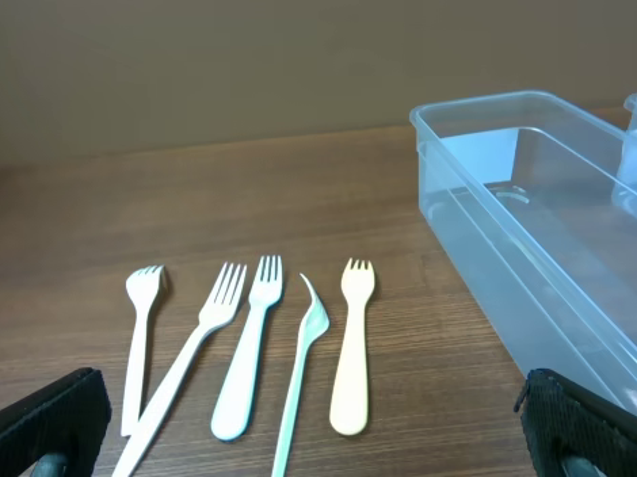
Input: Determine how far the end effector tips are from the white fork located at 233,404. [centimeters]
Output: I estimate 19.8 cm.
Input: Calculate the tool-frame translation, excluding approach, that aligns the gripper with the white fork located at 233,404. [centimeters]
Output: It's 5.2 cm to the left and 14.3 cm down.
